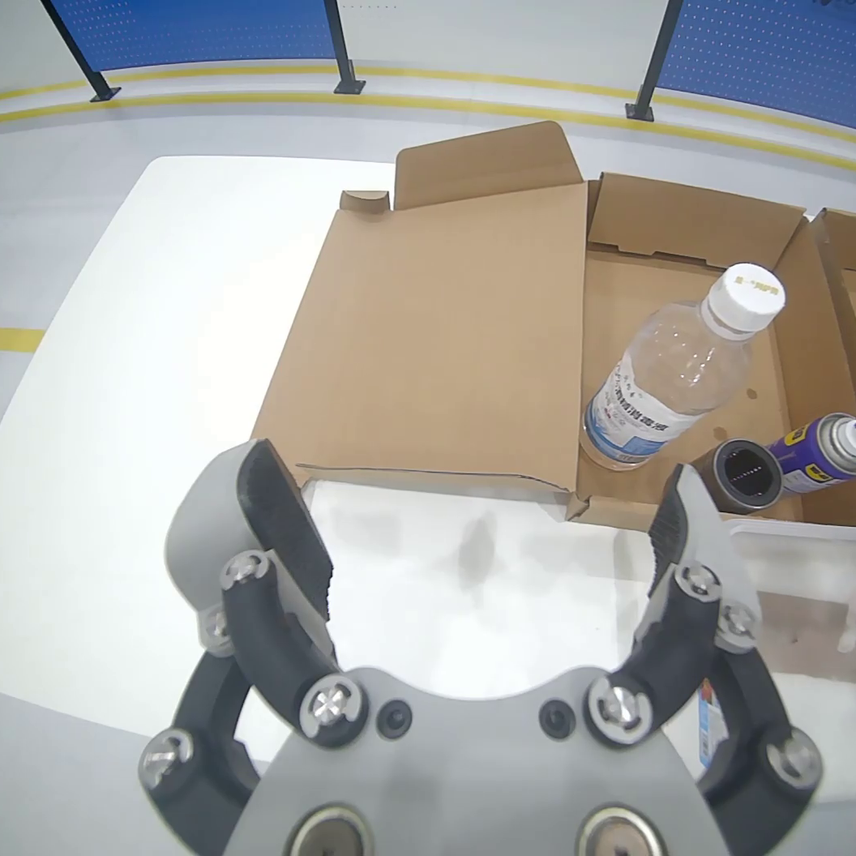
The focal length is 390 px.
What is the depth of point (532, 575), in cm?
29.9
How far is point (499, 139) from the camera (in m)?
0.351
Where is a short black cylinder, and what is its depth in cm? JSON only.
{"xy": [745, 473], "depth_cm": 27.1}
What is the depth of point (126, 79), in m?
1.910
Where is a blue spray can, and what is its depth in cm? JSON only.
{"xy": [819, 455], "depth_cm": 24.1}
